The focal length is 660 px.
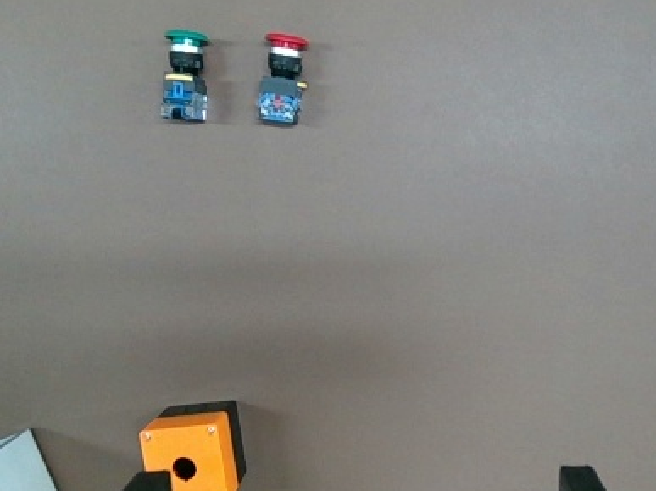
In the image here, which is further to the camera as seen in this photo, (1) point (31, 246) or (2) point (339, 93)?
(1) point (31, 246)

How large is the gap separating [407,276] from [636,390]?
25.0cm

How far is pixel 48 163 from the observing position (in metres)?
0.665

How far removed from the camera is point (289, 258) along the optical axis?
642 mm

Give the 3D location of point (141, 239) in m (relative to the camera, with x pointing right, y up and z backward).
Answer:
(-0.178, 0.006, -0.661)

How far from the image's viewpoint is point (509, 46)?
1.927ft

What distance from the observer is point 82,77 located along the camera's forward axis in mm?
649

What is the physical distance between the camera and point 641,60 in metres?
0.571

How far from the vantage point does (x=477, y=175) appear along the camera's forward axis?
1.988 feet

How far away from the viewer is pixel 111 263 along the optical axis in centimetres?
66.8

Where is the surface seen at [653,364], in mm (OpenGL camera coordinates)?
(315, -116, -602)

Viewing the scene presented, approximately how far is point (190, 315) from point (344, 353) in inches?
6.11

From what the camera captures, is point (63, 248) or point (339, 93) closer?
point (339, 93)

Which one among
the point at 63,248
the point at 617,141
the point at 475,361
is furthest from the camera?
the point at 63,248

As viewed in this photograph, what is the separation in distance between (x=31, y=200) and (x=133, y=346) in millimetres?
171

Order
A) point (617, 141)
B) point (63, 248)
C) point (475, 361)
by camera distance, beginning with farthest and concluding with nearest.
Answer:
point (63, 248) > point (475, 361) > point (617, 141)

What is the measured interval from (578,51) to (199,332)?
1.479 feet

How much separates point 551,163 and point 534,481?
1.036 ft

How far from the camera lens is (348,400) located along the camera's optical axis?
25.60 inches

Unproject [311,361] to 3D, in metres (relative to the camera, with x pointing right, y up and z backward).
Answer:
(-0.015, -0.114, -0.651)

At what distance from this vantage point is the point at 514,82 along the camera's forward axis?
0.591 metres

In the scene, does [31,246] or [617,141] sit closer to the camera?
[617,141]

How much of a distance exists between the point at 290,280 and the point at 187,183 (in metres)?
0.135
